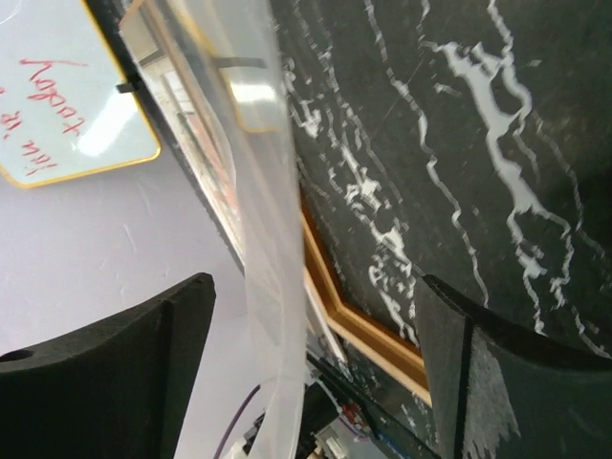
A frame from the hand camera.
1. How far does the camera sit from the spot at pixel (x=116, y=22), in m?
Approximately 0.55 metres.
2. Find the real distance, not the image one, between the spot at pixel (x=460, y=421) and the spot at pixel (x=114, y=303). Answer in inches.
Approximately 32 inches.
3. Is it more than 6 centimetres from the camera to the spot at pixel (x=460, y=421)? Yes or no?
Yes.
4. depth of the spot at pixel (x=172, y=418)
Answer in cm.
Approximately 11 centimetres.
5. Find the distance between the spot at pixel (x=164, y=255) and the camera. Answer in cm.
Approximately 83 centimetres.
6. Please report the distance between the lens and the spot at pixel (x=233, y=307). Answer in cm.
Approximately 89 centimetres.
